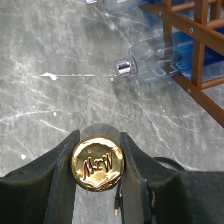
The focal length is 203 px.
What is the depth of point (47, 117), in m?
0.424
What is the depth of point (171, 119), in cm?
43.4
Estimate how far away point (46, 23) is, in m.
0.455
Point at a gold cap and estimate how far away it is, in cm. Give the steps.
Location: (97, 163)
Opposite edges: (97, 135), (97, 191)
Span in the image = 191 − 135 = 56 px
Actual span ≈ 2.8 cm
Distance from the camera = focal length × actual span / span in the image = 203 × 2.8 / 56 = 10.2 cm
